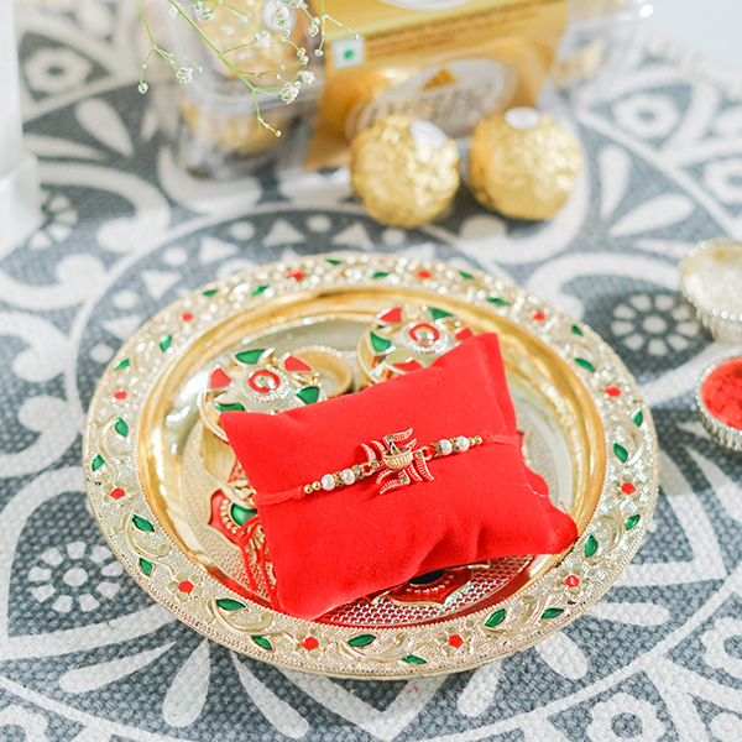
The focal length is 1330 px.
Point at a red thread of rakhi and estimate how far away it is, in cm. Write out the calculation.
Position in the image: (390, 463)
Opposite edges: (256, 500), (513, 435)
Span in pixels = sqrt((513 - 256)^2 + (500 - 435)^2) = 265 px
Actual span ≈ 6.0 cm
Depth = focal length * actual span / span in pixels = 1330 * 6.0 / 265 = 30.1 cm
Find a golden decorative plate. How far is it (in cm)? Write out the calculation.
Position in the image: (416, 614)
Opposite edges: (84, 450), (653, 485)
Span in pixels = sqrt((653 - 84)^2 + (485 - 450)^2) = 570 px
Actual span ≈ 13.9 cm
Depth = focal length * actual span / span in pixels = 1330 * 13.9 / 570 = 32.4 cm
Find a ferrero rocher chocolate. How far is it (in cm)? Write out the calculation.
Position in the image: (523, 165)
Opposite edges: (471, 139), (573, 187)
Span in pixels = sqrt((573 - 471)^2 + (187 - 139)^2) = 113 px
Actual span ≈ 3.3 cm
Depth = focal length * actual span / span in pixels = 1330 * 3.3 / 113 = 38.8 cm
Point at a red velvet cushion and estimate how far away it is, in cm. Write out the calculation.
Position in the image: (407, 515)
Opposite edges: (261, 515), (521, 455)
Span in pixels = sqrt((521 - 261)^2 + (515 - 455)^2) = 267 px
Actual span ≈ 6.1 cm
Depth = focal length * actual span / span in pixels = 1330 * 6.1 / 267 = 30.4 cm
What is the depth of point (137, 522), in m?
0.307
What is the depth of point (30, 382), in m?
0.360
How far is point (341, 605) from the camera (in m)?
0.303
